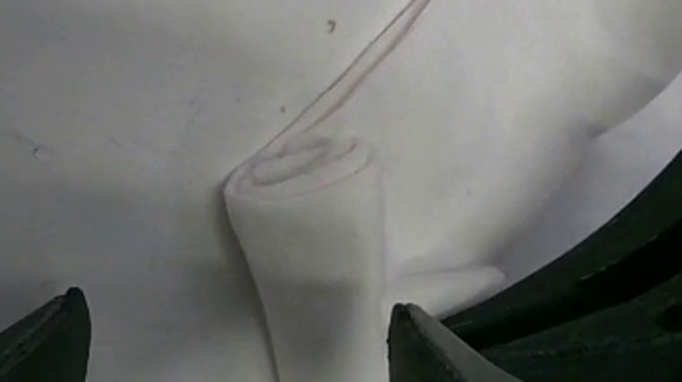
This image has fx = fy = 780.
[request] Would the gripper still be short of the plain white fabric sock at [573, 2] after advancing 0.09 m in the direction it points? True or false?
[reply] True.
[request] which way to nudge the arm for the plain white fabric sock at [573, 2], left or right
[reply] right
